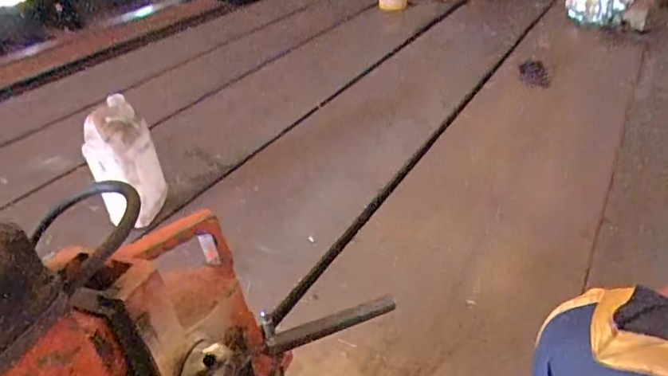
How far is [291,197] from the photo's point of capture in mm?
1710

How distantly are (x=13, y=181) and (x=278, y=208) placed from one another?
80.6 cm

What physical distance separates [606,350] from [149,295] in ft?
1.100

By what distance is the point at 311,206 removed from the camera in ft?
5.774

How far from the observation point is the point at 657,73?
5.547 ft

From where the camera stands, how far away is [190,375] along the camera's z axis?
465 millimetres

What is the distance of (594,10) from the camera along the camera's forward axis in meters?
2.105

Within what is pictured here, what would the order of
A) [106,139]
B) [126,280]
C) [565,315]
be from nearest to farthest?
[565,315], [126,280], [106,139]

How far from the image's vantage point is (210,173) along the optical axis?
150.0 centimetres

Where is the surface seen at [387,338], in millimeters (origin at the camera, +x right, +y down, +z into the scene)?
(97, 275, 926)

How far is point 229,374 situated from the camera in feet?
1.585

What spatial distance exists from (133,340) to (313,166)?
119.5 centimetres

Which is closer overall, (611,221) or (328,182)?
(611,221)

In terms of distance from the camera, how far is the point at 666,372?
11.29 inches

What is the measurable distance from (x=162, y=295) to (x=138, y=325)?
1.18 inches

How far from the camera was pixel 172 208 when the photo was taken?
149.5 centimetres

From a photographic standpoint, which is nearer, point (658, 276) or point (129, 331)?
point (129, 331)

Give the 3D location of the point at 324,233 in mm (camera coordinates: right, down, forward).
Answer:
(-36, 165, 1860)

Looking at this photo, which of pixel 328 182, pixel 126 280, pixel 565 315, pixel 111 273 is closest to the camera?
pixel 565 315

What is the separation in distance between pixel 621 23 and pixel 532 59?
35.9 centimetres

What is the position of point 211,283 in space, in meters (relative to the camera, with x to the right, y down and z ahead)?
(-0.135, 0.105, 0.561)

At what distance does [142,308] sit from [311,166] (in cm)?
119.4

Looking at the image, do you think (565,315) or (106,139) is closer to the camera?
(565,315)
